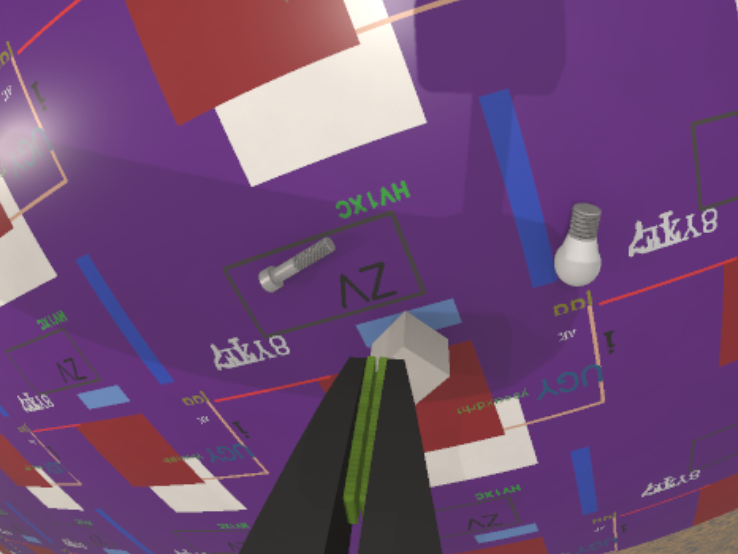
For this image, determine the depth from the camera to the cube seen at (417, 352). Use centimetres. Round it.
23 cm

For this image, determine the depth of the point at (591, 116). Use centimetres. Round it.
19 cm

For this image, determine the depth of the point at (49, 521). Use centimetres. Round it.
51 cm

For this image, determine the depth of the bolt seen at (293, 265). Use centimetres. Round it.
24 cm

